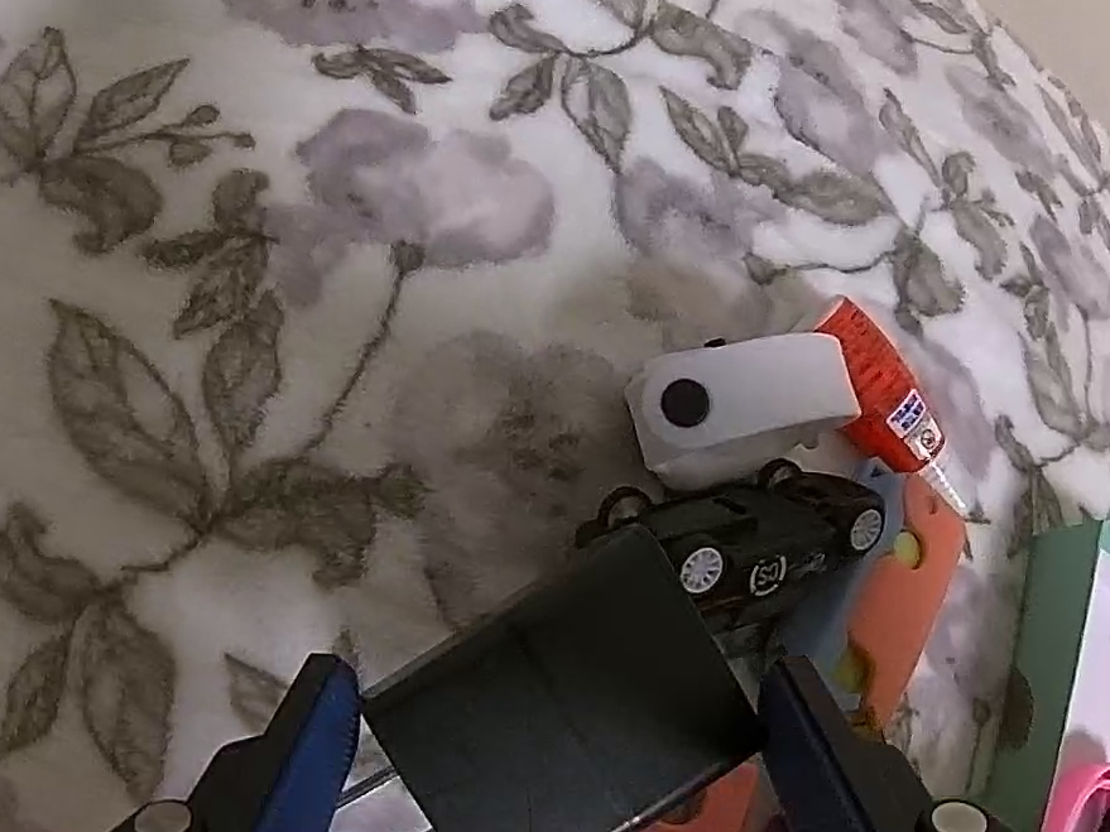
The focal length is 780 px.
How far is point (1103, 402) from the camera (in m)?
0.271
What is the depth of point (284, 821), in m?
0.081
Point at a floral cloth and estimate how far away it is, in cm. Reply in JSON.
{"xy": [152, 136], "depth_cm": 16.1}
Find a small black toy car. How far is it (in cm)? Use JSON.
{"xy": [748, 547], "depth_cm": 15.7}
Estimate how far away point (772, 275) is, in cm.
21.6
